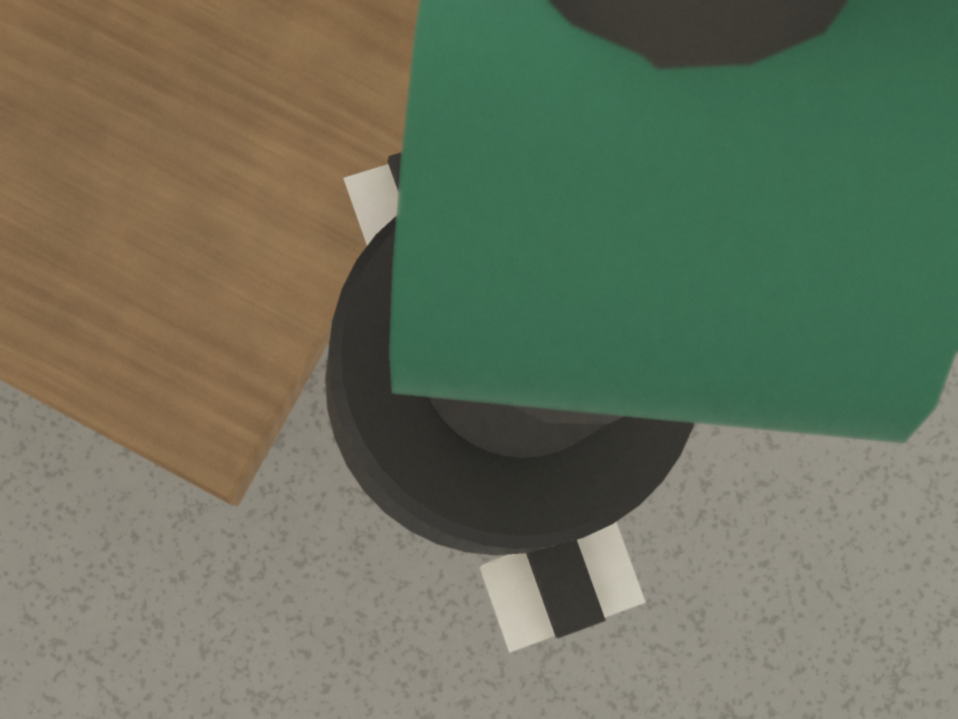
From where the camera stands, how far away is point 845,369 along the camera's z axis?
19.2 cm

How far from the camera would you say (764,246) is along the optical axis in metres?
0.18

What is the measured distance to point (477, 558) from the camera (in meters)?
1.38

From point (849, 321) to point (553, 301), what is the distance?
0.114 ft

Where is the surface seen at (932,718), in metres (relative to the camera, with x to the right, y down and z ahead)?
(0.389, 0.308, 1.362)

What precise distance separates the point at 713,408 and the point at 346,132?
0.51m

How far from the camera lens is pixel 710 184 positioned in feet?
0.60

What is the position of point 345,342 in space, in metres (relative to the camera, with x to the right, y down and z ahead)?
(-0.029, -0.004, 0.348)

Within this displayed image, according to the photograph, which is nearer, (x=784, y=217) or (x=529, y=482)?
(x=784, y=217)

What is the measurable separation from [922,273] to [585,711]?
121.8cm

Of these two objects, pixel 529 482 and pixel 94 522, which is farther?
pixel 94 522

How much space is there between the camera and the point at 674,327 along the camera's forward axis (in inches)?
7.47

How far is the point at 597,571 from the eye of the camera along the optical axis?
15.59 inches

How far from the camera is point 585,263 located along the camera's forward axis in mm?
186

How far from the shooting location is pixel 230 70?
700mm

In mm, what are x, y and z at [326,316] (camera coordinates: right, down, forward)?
(-66, -18, 686)

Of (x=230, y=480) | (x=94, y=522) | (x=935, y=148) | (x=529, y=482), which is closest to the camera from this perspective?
(x=935, y=148)

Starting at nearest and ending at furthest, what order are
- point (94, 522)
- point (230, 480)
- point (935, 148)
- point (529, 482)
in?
point (935, 148)
point (529, 482)
point (230, 480)
point (94, 522)

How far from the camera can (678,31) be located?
183 mm

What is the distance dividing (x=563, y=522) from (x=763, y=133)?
0.18 metres

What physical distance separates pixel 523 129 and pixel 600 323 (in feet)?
0.08

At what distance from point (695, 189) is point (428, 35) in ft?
0.12
